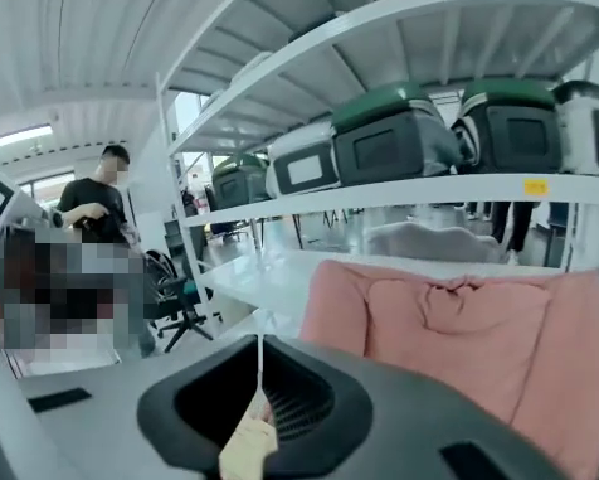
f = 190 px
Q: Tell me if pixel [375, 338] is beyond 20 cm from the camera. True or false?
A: True
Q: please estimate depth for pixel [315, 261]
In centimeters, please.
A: About 120.1 cm
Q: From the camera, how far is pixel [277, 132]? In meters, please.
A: About 1.110 m
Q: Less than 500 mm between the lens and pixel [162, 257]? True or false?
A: False
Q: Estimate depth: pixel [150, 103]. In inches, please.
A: About 72.2 in
